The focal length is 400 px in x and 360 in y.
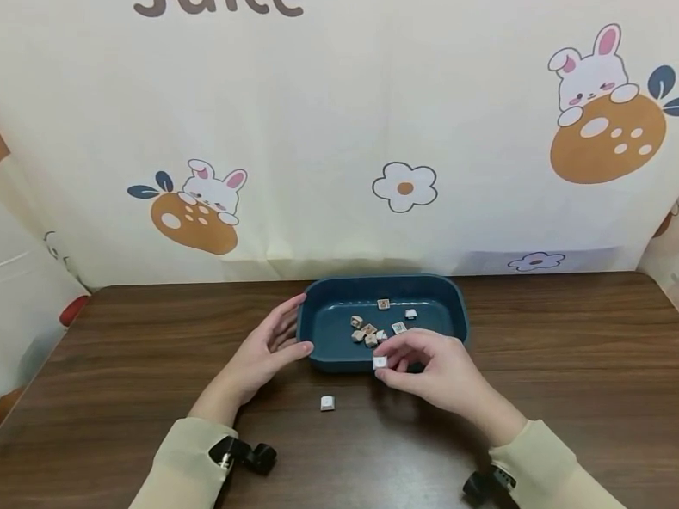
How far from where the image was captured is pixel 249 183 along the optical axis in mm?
550

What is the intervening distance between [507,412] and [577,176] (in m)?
0.34

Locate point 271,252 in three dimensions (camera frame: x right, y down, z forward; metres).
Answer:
(-0.109, -0.003, 0.657)

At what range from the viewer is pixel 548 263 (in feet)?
2.10

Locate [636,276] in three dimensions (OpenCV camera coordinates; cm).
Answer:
(53.1, 4.3, 66.7)

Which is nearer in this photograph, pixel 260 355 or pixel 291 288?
pixel 260 355

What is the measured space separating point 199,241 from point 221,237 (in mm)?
43

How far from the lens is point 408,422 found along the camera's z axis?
52.0 centimetres

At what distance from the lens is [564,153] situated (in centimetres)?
48.0

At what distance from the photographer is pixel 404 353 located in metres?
0.50

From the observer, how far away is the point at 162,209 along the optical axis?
60.8 cm

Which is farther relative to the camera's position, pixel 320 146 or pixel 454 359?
pixel 320 146

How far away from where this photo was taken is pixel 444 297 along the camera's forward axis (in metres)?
0.62

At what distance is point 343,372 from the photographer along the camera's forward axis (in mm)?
585

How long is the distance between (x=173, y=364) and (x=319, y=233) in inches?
11.75

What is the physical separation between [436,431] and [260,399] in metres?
0.24

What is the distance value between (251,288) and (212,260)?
9.5cm

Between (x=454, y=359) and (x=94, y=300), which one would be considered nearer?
(x=454, y=359)

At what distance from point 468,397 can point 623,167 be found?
38.0cm

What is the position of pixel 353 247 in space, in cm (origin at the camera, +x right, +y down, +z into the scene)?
(2.3, -1.2, 63.5)

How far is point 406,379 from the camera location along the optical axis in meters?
0.45
